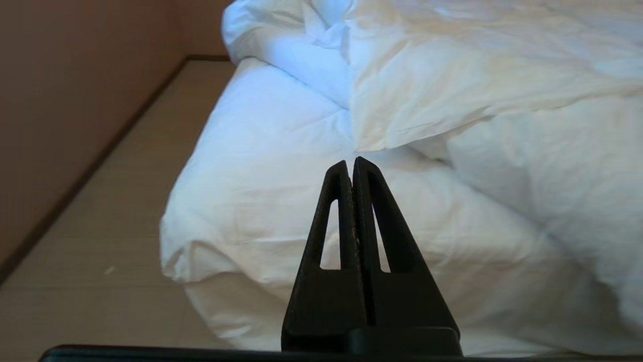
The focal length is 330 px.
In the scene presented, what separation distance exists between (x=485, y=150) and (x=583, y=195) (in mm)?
120

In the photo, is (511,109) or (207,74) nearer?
(511,109)

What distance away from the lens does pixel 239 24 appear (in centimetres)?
96.3

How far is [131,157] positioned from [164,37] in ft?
3.25

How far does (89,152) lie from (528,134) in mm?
1552

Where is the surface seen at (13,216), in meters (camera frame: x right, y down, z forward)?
(-0.966, 0.096, 1.009)

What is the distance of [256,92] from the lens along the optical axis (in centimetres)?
72.2

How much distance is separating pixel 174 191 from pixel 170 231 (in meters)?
0.07

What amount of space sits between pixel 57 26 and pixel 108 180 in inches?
23.07

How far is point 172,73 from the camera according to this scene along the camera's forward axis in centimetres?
214.9

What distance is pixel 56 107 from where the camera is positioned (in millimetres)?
1175

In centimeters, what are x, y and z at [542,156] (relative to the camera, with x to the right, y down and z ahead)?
(27.0, -3.7, 40.0)

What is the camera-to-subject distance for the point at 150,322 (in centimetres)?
89.4

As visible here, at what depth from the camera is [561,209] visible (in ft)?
1.29

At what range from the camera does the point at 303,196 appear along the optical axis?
46.7 centimetres

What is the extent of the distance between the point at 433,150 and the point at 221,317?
16.76 inches

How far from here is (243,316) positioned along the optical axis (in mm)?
524

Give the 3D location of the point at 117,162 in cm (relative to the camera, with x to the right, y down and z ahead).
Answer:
(-90.9, -10.3, 143.3)

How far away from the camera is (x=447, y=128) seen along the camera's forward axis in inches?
18.01

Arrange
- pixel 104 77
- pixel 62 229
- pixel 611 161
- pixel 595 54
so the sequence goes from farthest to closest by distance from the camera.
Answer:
pixel 104 77 > pixel 62 229 > pixel 595 54 > pixel 611 161

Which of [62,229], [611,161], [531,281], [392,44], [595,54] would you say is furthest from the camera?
[62,229]

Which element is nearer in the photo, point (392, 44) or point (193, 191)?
point (193, 191)

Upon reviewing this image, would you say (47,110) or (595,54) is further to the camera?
(47,110)
